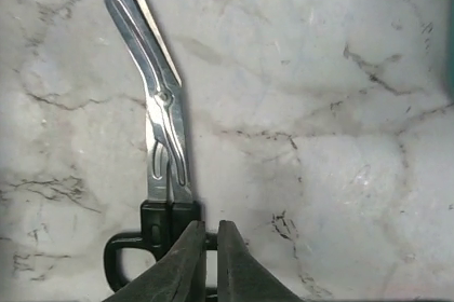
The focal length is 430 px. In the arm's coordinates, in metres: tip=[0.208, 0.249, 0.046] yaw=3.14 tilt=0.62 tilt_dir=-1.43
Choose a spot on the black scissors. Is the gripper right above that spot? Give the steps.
Black scissors: pixel (170, 208)
Where the gripper would land: (222, 205)
Error right in the picture ≈ -0.021 m
Error up in the picture ≈ -0.001 m
Picture right, in the arm's axes = (cos(yaw), sin(yaw)) = (cos(3.14), sin(3.14)) = (-1.000, 0.002)
Picture up, in the arm's axes = (-sin(yaw), cos(yaw)) = (-0.002, -1.000)
Move = error right × picture right + error up × picture up = -0.021 × (-1.000, 0.002) + (-0.001) × (-0.002, -1.000) = (0.021, 0.001) m
New position = tip + move = (0.208, 0.249) + (0.021, 0.001) = (0.229, 0.250) m
Length of the move = √(0.021² + 0.001²) = 0.021 m
Lined up (within 0.02 m)? 0.021 ≥ 0.02, so no
